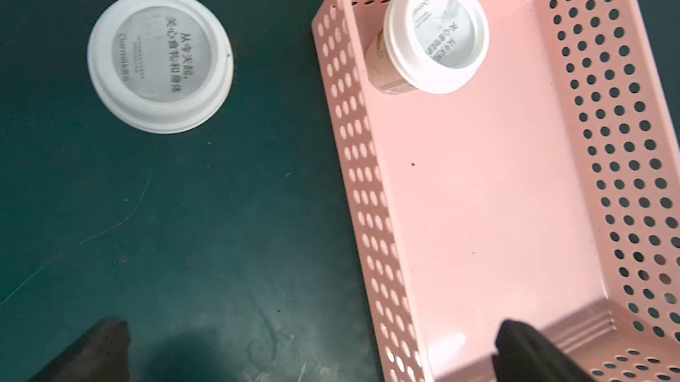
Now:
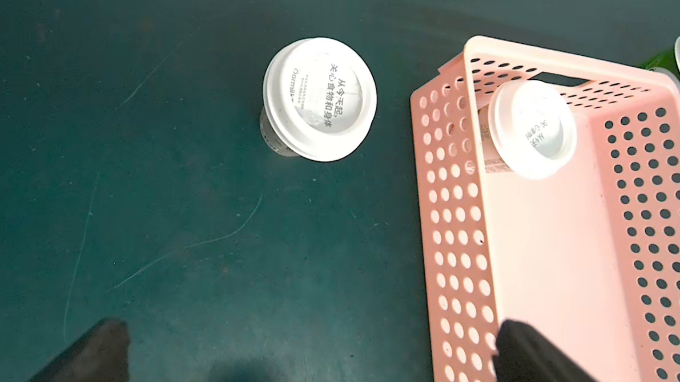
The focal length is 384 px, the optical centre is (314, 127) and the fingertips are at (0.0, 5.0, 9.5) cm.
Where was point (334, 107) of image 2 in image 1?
[182, 68]
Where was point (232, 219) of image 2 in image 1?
[120, 206]
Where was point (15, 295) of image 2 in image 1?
out of view
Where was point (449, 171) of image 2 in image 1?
[349, 105]
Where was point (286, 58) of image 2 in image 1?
[102, 25]
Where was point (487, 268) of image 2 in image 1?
[386, 205]
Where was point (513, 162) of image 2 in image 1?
[416, 79]
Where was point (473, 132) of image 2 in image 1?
[356, 58]
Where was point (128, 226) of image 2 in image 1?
[0, 240]
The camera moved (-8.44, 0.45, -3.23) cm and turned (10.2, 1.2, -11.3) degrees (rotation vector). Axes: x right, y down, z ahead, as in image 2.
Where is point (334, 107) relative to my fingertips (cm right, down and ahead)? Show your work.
Same point in image 1: (182, 68)
Lens distortion: small
With the camera's turn undone = (182, 68) rotated by (-10.2, -1.2, 11.3) degrees = (183, 111)
Disparity in x = 183 - 334 = -151 px
Pixels from centre = 183 - 314 = -131 px
Depth = (focal length * move right - pixels from centre * move ahead) / disparity = (384 * (-8.44) - (-131) * (-3.23)) / (-151) = (-3240.96 - 423.13) / (-151) = -3664.09 / (-151) = 24.3 cm
Right of the camera = (x - centre x) * depth / focal length = (334 - 314) * 24.3 / 384 = 1.3 cm
Down from the camera = (y - centre y) * depth / focal length = (107 - 127) * 24.3 / 384 = -1.3 cm
From the fingertips = (right, down, depth) - fingertips = (1.3, -1.3, 24.3) - (0.0, 5.0, 9.5) = (1.3, -6.3, 14.8) cm
Would closing now pinch that exact spot? no
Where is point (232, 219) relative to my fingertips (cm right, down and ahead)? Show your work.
Same point in image 1: (120, 206)
Lens distortion: small
With the camera's turn undone = (120, 206) rotated by (-10.2, -1.2, 11.3) degrees = (81, 238)
Disparity in x = 81 - 232 = -151 px
Pixels from centre = 81 - 314 = -233 px
Depth = (focal length * move right - pixels from centre * move ahead) / disparity = (384 * (-8.44) - (-233) * (-3.23)) / (-151) = (-3240.96 - 752.59) / (-151) = -3993.55 / (-151) = 26.4 cm
Right of the camera ~ -5.7 cm
Down from the camera ~ 5.9 cm
From the fingertips = (right, down, depth) - fingertips = (-5.7, 5.9, 26.4) - (0.0, 5.0, 9.5) = (-5.7, 0.9, 16.9) cm
Would closing now pinch that exact spot? no
